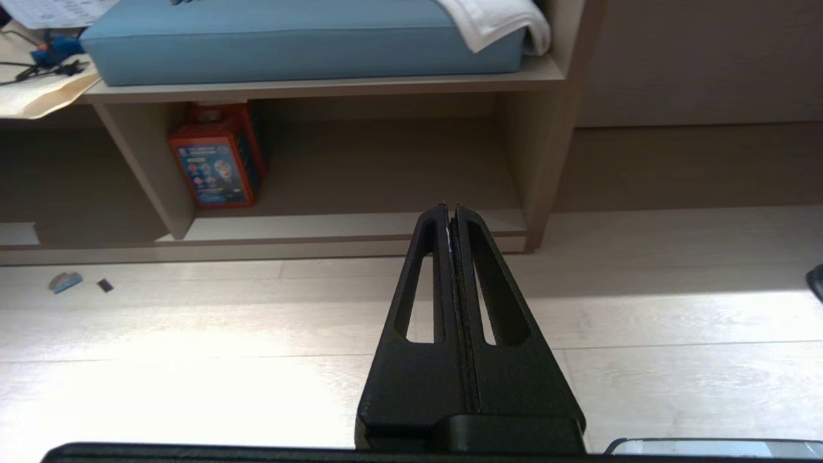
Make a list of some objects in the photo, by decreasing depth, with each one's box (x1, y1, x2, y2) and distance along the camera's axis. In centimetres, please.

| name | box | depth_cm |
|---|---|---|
| wooden shelf unit | [0, 0, 606, 264] | 111.7 |
| red box | [168, 116, 260, 208] | 91.1 |
| blue cushion | [82, 0, 525, 86] | 65.2 |

